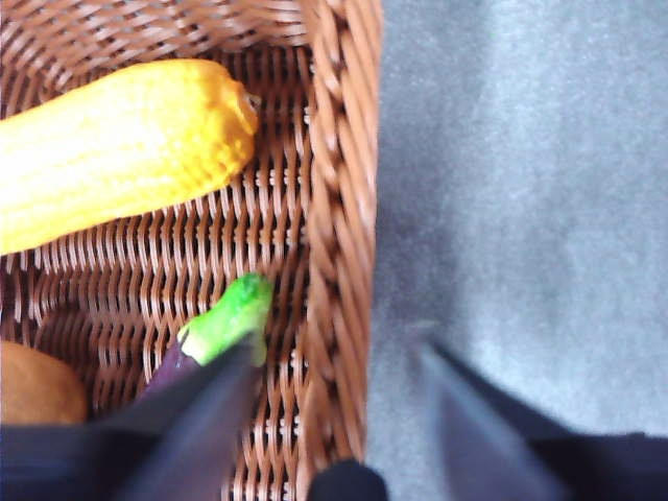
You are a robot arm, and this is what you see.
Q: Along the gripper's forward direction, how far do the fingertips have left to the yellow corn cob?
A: 2.0 cm
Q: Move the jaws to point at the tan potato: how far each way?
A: Left by 9.6 cm, down by 2.5 cm
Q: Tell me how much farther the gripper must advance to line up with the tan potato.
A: 1.0 cm
